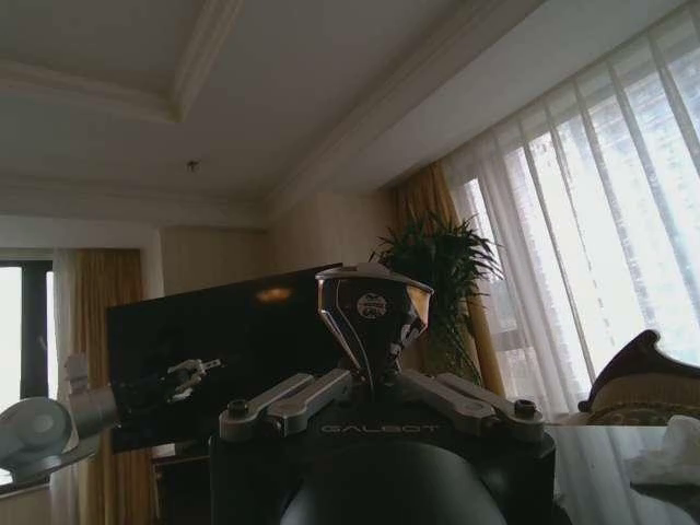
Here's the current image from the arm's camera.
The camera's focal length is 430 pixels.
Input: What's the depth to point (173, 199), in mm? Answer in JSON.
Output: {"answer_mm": 3193}
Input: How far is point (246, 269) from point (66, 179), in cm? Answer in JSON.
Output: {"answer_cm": 138.0}
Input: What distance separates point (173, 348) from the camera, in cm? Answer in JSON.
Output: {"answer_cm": 256.5}
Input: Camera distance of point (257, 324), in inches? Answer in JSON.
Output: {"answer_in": 103.3}
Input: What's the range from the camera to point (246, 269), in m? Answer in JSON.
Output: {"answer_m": 3.491}
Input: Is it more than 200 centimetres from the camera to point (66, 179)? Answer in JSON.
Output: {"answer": true}
